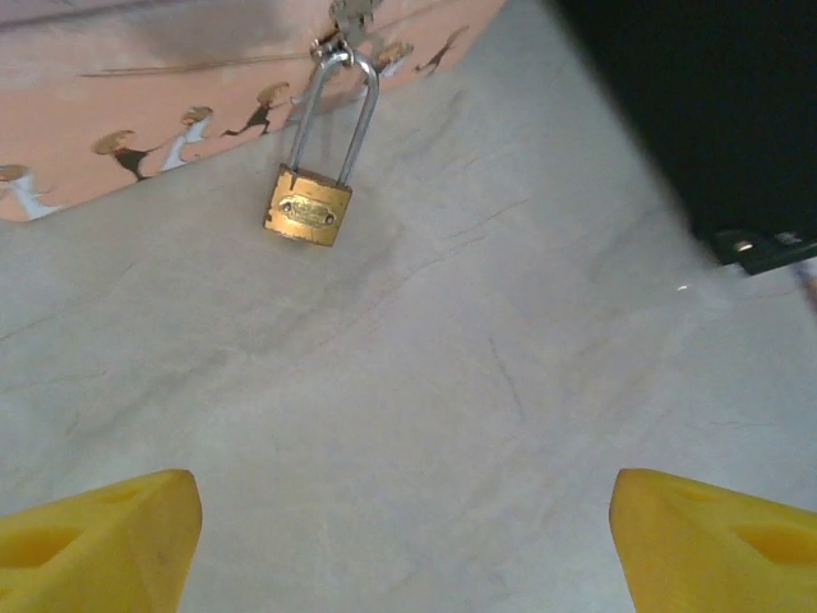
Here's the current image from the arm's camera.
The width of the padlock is 2.5cm.
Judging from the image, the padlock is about 7.2cm long.
